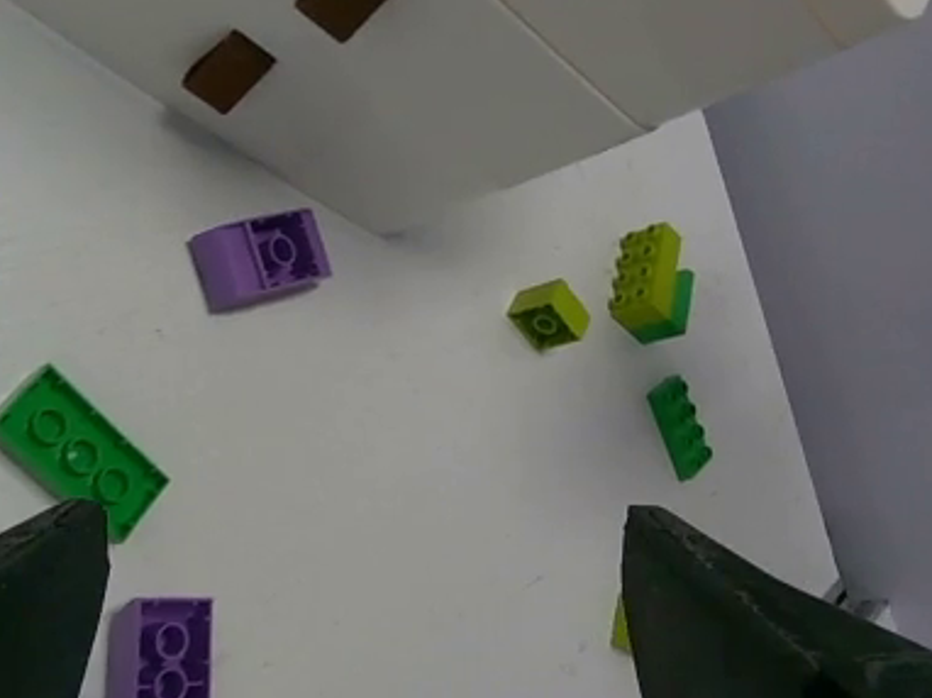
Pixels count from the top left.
If you cut the picture in two and binned the half without the purple brick at 159,638, which half, left or right, did you bin?
Answer:
right
Which side of the yellow-green lego at 545,311, right or left from the camera's view, is farther from the purple brick at 159,638 for a hand to reach in?
Answer:
right
Camera's view: is rightward or leftward the way to push the yellow-green lego at 545,311 so it ends up touching the green brick at 47,425?
Answer:
leftward
To slide the green brick at 47,425 to the nearest side edge of the photo, which way should it move, left or right?
Answer:
left
